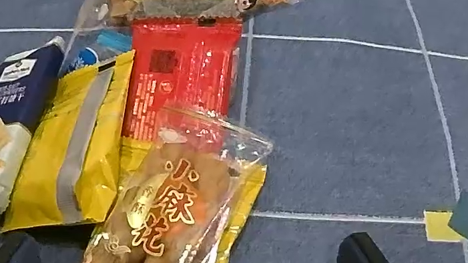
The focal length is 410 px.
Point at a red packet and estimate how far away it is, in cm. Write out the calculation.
Location: (185, 61)
Edge pixels: (132, 74), (231, 83)
Apparent span = √((231 − 132)² + (83 − 74)²) = 99 px
Physical span ≈ 5.3 cm
Depth = focal length × physical span ÷ apparent span = 410 × 5.3 ÷ 99 = 21.9 cm
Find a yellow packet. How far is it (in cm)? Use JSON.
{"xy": [66, 181], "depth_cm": 18.2}
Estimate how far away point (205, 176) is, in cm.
16.8
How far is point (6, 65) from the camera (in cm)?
25.2
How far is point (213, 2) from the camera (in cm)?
24.2
